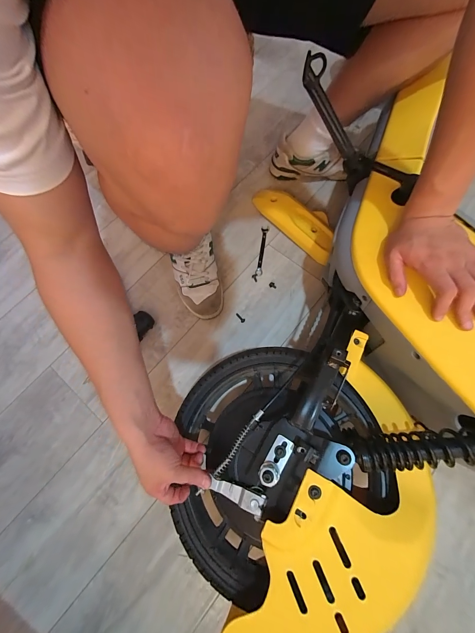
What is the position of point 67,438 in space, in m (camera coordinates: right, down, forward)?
(-0.381, 0.275, 0.559)

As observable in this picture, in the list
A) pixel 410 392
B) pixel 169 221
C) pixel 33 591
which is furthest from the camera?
pixel 33 591

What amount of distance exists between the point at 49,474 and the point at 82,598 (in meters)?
0.233

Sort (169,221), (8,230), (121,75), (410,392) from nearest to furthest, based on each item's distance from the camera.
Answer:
(121,75) < (169,221) < (410,392) < (8,230)

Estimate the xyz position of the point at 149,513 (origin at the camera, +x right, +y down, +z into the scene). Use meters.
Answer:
(-0.179, 0.400, 0.507)

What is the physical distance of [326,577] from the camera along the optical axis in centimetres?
30.1

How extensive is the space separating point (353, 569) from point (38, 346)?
0.754m

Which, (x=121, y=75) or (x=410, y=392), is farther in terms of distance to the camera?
(x=410, y=392)

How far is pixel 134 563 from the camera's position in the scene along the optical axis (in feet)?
1.577

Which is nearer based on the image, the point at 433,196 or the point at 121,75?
the point at 121,75

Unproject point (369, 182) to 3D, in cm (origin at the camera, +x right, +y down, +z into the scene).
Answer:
(23.0, -23.4, 43.3)

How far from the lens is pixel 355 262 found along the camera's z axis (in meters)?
0.401

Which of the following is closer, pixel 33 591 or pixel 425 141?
pixel 425 141

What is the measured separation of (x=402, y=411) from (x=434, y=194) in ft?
0.982

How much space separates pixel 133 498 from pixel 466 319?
2.153ft

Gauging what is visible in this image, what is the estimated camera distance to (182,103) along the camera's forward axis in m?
0.149

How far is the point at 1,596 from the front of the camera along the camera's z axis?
474mm

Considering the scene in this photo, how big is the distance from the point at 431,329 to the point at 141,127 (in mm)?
386

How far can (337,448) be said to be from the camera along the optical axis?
1.043 ft

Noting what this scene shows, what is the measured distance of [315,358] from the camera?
1.268ft

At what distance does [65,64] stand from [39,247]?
0.182 metres

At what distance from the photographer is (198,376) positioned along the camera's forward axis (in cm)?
59.0

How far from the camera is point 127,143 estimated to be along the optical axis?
0.160 meters
